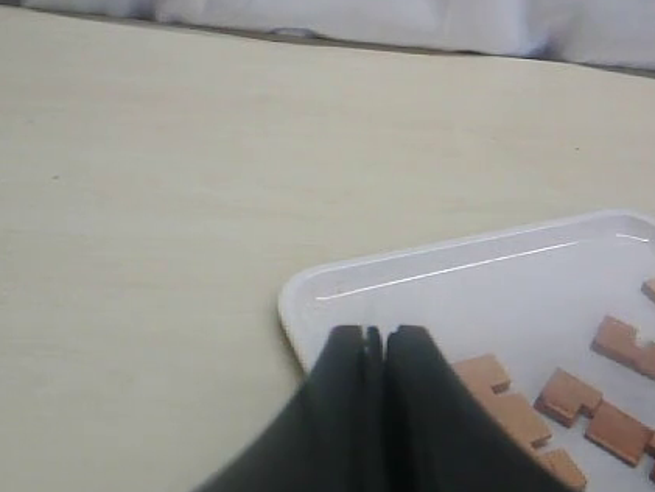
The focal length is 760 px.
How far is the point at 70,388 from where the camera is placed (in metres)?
0.349

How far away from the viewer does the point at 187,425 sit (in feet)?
1.099

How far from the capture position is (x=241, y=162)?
50.6 centimetres

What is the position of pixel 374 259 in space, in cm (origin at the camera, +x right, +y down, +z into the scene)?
(2.5, 0.7, 41.5)

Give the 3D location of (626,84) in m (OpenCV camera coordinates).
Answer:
(0.266, -0.143, 0.661)

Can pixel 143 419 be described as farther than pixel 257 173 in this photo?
No

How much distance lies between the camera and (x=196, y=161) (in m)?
0.503

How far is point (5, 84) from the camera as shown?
0.556m

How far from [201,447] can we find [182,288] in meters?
0.103

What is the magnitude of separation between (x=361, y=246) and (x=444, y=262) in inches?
1.95

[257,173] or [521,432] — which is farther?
[257,173]

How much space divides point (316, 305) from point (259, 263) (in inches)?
1.90

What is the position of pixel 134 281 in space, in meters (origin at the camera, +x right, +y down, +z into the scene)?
(-0.099, 0.018, 0.407)

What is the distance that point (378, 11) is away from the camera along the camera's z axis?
64.7cm

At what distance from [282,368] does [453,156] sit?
0.786 ft

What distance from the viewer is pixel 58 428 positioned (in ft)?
1.085

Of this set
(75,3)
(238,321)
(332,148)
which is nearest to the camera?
(238,321)

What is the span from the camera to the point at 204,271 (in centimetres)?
41.6

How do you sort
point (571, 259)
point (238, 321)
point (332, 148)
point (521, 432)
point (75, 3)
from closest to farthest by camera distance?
point (521, 432) → point (238, 321) → point (571, 259) → point (332, 148) → point (75, 3)

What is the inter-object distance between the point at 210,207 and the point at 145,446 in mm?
172

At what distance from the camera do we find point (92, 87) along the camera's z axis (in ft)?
1.855

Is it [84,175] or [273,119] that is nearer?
[84,175]

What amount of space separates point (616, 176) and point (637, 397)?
0.222 meters
